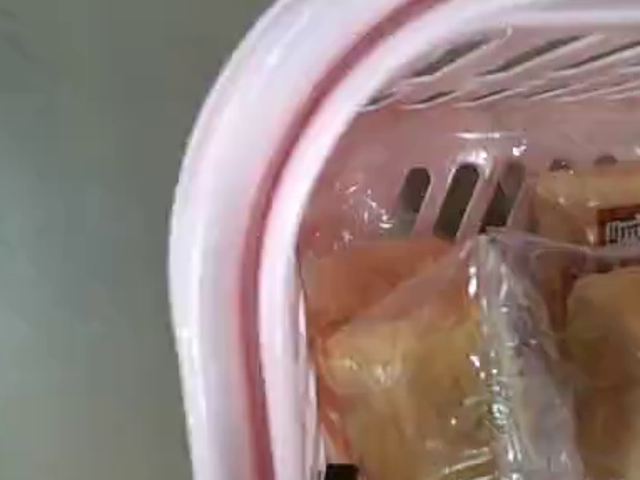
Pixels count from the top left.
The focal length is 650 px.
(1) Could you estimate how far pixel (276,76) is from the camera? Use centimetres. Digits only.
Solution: 7.9
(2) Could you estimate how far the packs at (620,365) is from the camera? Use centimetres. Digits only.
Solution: 17.5
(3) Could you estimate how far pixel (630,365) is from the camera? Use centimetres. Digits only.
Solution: 17.2
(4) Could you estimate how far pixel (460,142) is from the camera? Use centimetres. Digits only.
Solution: 22.2
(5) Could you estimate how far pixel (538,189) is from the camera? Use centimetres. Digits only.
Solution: 21.8
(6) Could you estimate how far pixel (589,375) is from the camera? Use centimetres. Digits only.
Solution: 18.4
